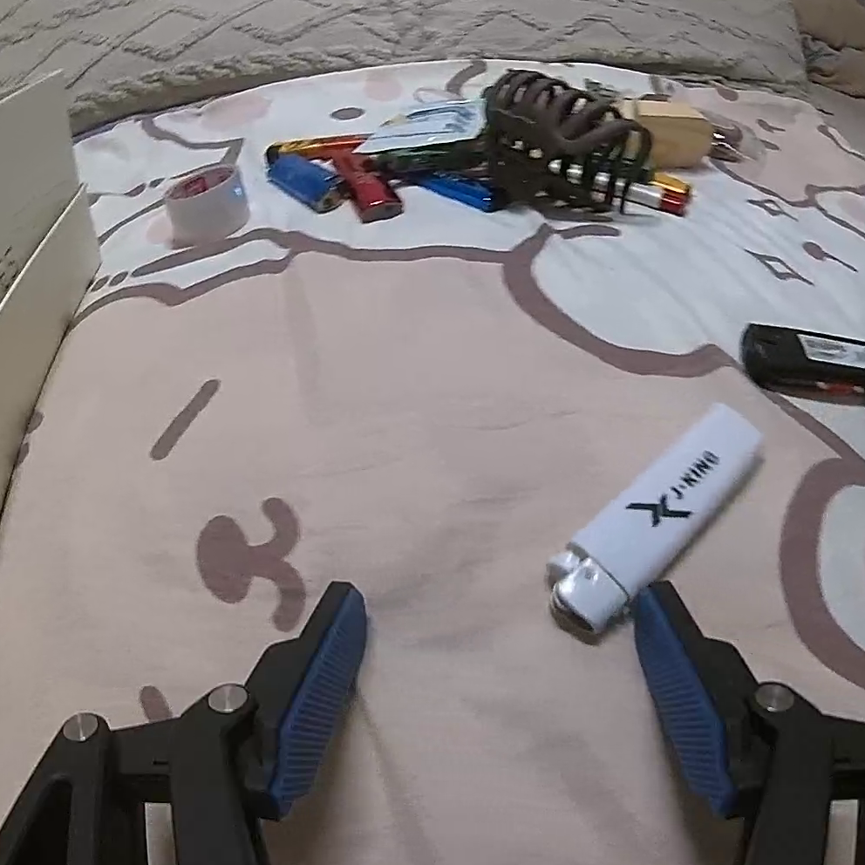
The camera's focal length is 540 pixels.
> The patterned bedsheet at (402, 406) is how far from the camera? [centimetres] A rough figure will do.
Approximately 16 cm.
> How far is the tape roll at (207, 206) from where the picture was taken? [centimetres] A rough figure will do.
I'd say 21 cm.
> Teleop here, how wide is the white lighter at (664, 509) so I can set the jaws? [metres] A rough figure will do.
About 0.02 m.
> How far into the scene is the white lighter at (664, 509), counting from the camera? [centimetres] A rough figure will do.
The white lighter at (664, 509) sits about 13 cm away.
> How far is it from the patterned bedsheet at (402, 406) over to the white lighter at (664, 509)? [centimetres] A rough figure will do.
Somewhere around 8 cm.
